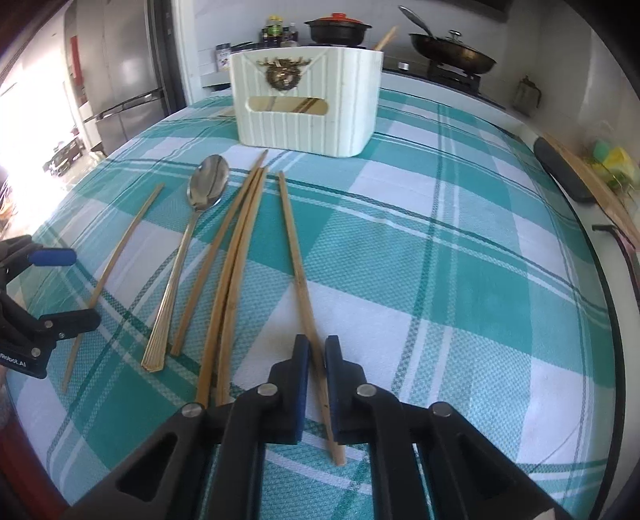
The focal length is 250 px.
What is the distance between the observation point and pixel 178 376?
0.114 meters

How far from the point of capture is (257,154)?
254mm

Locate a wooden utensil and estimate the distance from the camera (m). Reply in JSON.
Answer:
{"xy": [299, 272], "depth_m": 0.154}

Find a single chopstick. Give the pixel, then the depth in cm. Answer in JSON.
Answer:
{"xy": [296, 248], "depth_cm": 16.6}

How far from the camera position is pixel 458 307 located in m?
0.141

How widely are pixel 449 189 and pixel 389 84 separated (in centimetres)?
48.4

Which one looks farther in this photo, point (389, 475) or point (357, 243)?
point (357, 243)

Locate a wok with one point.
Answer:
(452, 52)

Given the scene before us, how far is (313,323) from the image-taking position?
136 mm

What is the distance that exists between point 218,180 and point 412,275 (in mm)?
181

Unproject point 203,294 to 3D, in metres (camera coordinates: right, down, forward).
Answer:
(-0.071, 0.011, 0.146)

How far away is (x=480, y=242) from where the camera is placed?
0.575ft

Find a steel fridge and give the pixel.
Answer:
(123, 80)

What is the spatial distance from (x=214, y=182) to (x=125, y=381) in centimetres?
17.7

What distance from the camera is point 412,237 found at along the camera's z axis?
6.95 inches

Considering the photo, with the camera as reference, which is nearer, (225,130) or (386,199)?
(386,199)

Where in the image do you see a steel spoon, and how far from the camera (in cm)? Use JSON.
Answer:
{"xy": [208, 184], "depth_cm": 19.6}

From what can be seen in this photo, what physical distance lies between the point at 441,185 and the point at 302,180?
145 millimetres

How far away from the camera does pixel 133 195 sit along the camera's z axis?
222 mm

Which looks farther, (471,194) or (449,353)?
(471,194)

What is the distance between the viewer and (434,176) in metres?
0.232

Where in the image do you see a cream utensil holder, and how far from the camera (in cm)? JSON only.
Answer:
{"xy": [303, 104], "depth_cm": 21.2}

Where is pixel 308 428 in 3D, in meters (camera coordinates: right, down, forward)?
(-0.003, 0.073, 0.103)
